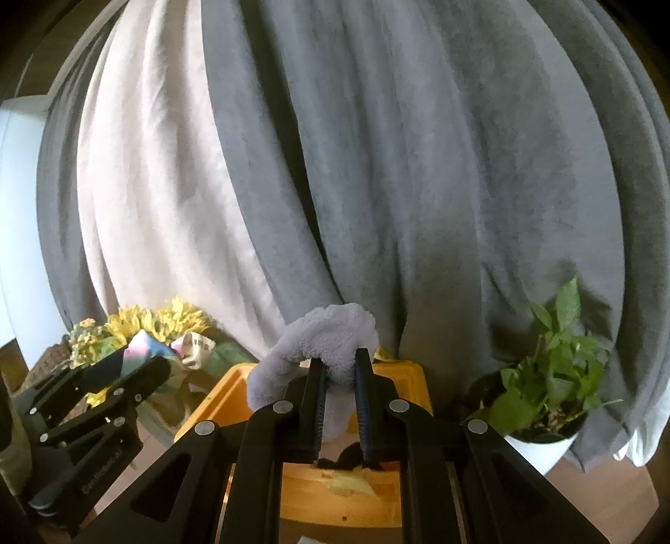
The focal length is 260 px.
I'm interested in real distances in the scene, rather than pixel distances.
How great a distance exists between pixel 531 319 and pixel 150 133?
24.70 inches

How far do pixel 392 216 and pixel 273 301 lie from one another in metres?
0.25

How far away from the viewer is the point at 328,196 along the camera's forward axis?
0.932ft

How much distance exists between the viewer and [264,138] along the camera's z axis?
9.95 inches

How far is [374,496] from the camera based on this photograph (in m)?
0.16

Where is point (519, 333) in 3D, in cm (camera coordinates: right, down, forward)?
(26.2, 6.6, 30.7)

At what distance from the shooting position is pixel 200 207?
0.35 m

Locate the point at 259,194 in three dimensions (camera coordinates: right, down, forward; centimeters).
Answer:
(-9.7, -11.4, 29.0)

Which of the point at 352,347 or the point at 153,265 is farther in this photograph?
the point at 153,265

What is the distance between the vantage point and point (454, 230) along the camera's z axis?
23.2cm

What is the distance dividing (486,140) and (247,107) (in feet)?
0.97

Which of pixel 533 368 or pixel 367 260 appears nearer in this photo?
pixel 533 368

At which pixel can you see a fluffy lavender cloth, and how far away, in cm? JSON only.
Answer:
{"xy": [319, 334], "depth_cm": 12.5}

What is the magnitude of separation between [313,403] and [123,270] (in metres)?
0.50

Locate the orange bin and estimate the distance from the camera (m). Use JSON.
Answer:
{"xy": [221, 398], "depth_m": 0.315}

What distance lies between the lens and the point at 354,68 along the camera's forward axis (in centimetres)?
24.6

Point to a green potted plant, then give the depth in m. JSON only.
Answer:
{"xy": [549, 376], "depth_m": 0.166}

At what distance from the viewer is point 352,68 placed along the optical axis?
244 millimetres

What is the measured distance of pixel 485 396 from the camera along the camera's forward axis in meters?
0.23
